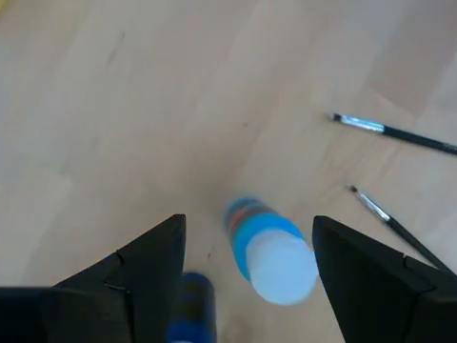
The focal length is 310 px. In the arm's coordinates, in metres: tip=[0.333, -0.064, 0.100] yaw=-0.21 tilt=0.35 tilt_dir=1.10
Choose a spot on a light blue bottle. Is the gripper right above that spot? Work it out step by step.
Light blue bottle: pixel (269, 257)
Spot straight below the gripper: (220, 200)
Error right in the image ≈ 0.010 m
Error up in the image ≈ -0.013 m
Image right, in the arm's axes = (cos(yaw), sin(yaw)) = (cos(-0.21), sin(-0.21)) = (0.978, -0.208)
Image up, in the arm's axes = (-sin(yaw), cos(yaw)) = (0.208, 0.978)
Move = error right · image right + error up · image up = 0.010 · (0.978, -0.208) + (-0.013) · (0.208, 0.978) = (0.007, -0.015) m
Target = tip + move = (0.333, -0.064) + (0.007, -0.015) = (0.340, -0.079) m
Length of the move = √(0.007² + (-0.015)²) = 0.017 m
Lined up (within 0.02 m)? 0.017 < 0.02, so yes
